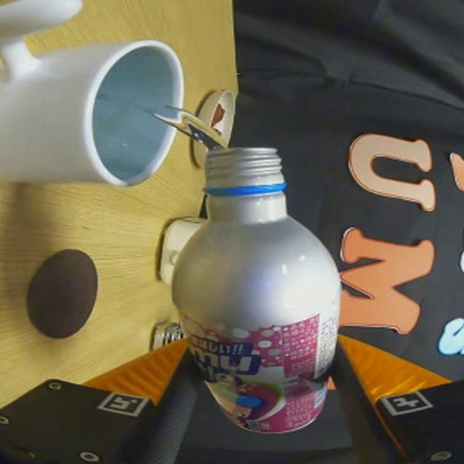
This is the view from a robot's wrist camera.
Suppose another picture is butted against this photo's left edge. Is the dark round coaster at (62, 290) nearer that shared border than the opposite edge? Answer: yes
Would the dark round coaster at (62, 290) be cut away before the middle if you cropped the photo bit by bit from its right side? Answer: no
